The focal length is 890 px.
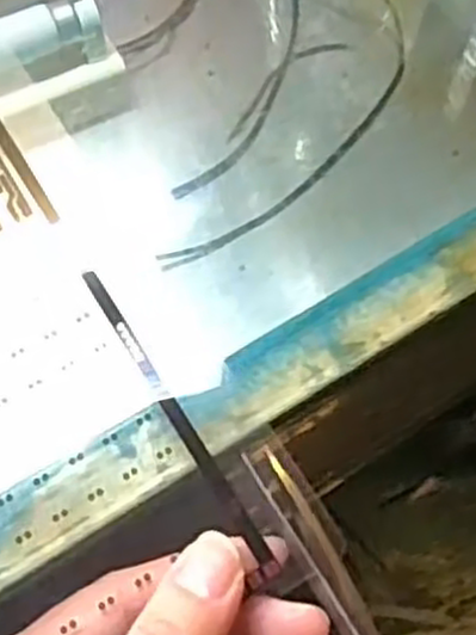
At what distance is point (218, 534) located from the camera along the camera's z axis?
0.23m

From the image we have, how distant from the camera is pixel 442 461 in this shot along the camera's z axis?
1032mm

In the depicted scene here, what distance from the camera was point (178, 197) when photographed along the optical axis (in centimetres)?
46.9

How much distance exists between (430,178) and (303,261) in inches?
3.68

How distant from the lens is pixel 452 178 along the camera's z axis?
0.50m

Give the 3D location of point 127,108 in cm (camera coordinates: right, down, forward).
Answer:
(-6.2, -11.7, 48.9)

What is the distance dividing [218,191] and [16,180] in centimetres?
20.9

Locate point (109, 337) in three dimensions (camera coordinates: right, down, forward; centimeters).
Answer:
(-3.7, 0.5, 25.7)

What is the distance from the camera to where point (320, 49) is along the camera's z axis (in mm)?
531

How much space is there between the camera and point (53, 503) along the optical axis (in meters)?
0.24

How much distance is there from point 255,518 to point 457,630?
0.83 m

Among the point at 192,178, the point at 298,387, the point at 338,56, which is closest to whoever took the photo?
the point at 298,387

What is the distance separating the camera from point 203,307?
17.23 inches

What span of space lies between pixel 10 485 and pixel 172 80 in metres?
0.33

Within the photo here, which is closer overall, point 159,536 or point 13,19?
point 159,536

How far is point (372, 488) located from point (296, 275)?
1.967 feet

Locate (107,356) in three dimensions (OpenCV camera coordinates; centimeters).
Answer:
(-3.7, 1.1, 25.6)

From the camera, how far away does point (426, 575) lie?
1002 millimetres

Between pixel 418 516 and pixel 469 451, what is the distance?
0.312 feet

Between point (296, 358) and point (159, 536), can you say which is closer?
point (159, 536)

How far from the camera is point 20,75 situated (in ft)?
1.48

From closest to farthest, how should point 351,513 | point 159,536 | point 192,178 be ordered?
point 159,536 < point 192,178 < point 351,513
